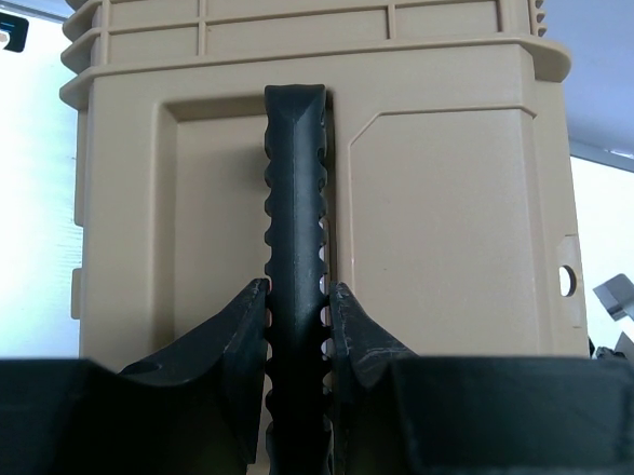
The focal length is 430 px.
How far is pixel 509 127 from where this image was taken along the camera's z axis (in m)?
0.179

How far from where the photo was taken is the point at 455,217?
17.6 centimetres

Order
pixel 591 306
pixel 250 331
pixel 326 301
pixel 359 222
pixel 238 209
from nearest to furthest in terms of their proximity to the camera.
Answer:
1. pixel 250 331
2. pixel 326 301
3. pixel 359 222
4. pixel 238 209
5. pixel 591 306

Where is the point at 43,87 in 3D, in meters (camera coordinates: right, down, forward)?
(-0.252, -0.138, 0.388)

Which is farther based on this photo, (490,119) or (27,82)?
(27,82)

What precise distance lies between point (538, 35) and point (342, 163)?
0.362ft

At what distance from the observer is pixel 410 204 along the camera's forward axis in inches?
7.04

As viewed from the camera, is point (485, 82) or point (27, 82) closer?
point (485, 82)

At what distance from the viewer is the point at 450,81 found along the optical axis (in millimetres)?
185

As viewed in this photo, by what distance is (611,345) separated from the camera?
0.594 meters

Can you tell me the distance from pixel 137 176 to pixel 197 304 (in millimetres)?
68

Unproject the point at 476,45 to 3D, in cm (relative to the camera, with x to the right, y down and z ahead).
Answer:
(7.0, -8.4, 18.7)

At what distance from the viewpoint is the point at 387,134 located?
0.185 metres

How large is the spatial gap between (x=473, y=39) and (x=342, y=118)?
6.6 cm

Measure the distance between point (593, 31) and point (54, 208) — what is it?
21.22 inches

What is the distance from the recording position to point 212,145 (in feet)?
0.700

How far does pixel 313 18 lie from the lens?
20.1 cm

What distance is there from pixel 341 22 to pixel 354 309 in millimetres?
147

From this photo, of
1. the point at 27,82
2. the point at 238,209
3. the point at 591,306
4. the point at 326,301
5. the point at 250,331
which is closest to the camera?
the point at 250,331

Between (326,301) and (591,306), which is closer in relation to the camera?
(326,301)

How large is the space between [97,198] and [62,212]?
218 millimetres

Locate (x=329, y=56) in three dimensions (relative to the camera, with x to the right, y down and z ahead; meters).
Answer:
(0.006, -0.083, 0.196)

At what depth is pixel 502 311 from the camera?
16.8cm
